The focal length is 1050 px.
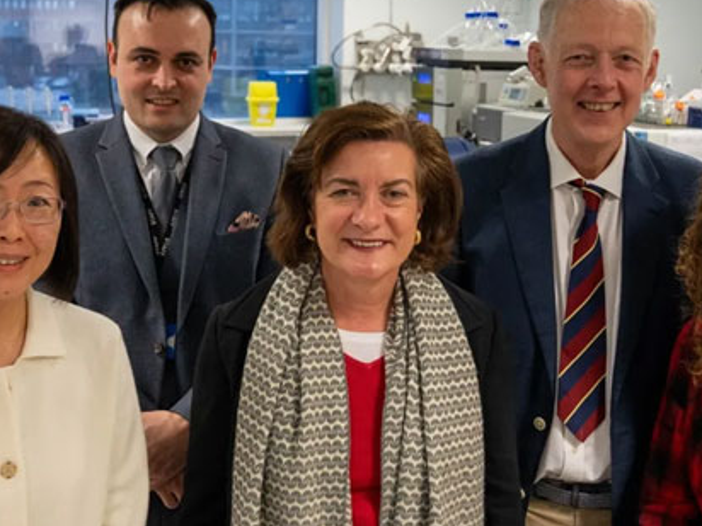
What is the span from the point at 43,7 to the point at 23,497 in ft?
16.8

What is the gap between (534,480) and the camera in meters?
1.77

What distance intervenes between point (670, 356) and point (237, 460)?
0.74m

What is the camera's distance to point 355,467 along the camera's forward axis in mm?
1577

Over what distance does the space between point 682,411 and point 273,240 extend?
70 centimetres

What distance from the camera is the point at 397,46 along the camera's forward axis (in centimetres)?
608

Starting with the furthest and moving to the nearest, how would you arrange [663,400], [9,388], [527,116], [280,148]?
[527,116]
[280,148]
[663,400]
[9,388]

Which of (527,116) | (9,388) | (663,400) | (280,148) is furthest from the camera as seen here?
(527,116)

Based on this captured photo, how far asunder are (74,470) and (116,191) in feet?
1.94

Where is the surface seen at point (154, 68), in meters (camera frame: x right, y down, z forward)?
(-0.36, -0.36, 1.92)

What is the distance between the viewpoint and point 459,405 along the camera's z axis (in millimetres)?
1594

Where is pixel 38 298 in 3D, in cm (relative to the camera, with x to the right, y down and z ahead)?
(-44, 5, 150)

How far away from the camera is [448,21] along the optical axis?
6330 mm

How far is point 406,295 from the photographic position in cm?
163

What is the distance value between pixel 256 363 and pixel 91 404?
0.25 m

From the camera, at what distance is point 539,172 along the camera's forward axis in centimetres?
184

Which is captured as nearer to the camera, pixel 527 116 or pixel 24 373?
pixel 24 373

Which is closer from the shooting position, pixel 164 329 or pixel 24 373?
pixel 24 373

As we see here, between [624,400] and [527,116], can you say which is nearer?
[624,400]

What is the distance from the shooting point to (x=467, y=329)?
1.65m

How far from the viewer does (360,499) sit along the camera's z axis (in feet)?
5.17

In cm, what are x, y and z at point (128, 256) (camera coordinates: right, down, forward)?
(-39, -1, 184)

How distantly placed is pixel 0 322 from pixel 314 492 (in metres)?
0.50
